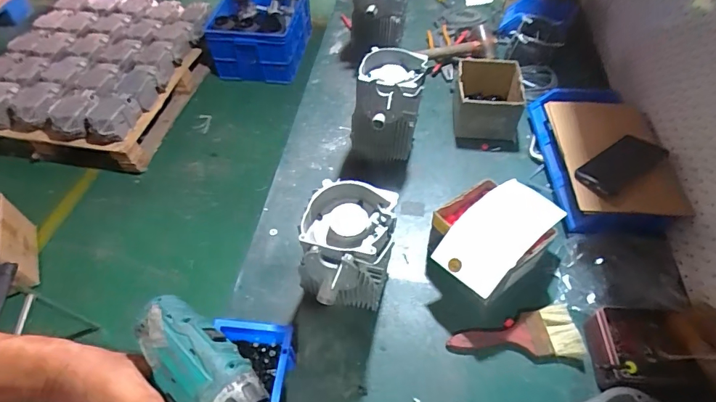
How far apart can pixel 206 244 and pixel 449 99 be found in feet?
3.913

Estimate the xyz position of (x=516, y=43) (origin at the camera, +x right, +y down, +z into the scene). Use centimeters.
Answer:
(40.5, -40.3, 107.9)

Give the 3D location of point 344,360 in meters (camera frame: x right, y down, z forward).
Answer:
(-0.020, 0.241, 0.639)

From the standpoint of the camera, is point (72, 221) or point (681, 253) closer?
point (681, 253)

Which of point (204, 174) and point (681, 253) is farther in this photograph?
point (204, 174)

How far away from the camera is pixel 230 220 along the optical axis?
1763mm

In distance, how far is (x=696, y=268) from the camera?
68.6 cm

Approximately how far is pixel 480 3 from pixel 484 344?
1079 mm

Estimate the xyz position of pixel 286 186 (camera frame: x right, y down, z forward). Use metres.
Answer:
(-0.146, -0.030, 0.863)

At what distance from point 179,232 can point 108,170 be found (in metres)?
0.458

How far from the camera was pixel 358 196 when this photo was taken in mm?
597

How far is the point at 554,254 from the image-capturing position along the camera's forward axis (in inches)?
29.18

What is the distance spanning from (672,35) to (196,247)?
5.426 feet

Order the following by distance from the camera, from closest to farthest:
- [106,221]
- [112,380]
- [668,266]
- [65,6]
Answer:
[112,380], [668,266], [106,221], [65,6]

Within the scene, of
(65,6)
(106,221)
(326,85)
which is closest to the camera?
(326,85)

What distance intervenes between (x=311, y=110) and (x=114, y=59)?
1499mm

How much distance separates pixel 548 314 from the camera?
0.674 metres

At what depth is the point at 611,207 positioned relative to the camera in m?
0.700

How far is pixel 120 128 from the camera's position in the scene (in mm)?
1733

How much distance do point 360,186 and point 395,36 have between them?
60.0cm

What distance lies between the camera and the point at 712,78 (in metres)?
0.713

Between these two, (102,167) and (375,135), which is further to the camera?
(102,167)

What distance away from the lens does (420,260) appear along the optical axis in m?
0.761
